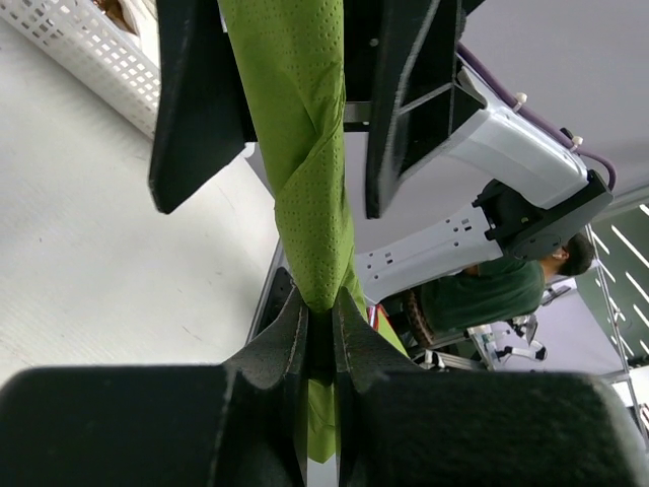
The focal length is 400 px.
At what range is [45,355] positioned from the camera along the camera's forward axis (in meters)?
0.31

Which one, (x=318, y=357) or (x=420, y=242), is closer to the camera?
(x=318, y=357)

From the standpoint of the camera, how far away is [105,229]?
0.40 meters

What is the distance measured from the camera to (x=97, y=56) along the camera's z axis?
41.2cm

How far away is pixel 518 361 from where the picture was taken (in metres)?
3.44

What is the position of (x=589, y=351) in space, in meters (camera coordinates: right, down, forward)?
(2.392, 0.926, 3.584)

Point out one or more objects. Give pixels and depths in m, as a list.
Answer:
- green paper [322, 304]: 0.123 m

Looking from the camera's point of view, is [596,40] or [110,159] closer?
[110,159]

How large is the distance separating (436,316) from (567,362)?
2340 millimetres

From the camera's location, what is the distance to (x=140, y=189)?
47.1 centimetres

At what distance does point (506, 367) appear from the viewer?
134.38 inches

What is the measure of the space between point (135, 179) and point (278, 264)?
0.954 ft

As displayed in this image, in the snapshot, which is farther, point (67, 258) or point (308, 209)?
point (67, 258)

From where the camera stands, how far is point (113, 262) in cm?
39.6

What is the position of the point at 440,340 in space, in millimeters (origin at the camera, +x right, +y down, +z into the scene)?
(639, 510, 2235)

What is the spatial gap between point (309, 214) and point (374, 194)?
0.02 metres

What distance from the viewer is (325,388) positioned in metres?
0.13

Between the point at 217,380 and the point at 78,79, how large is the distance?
1.744 feet
